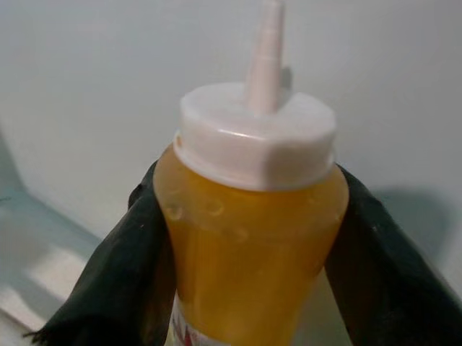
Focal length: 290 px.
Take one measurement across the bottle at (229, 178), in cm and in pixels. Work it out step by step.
Physical size: about 4.3 cm
Edges: (155, 187), (335, 166)
Size in the image = sqrt((335 - 155)^2 + (187 - 166)^2) = 181 px
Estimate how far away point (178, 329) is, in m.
0.08
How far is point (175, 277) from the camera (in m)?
0.07
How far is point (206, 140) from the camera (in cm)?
5.9
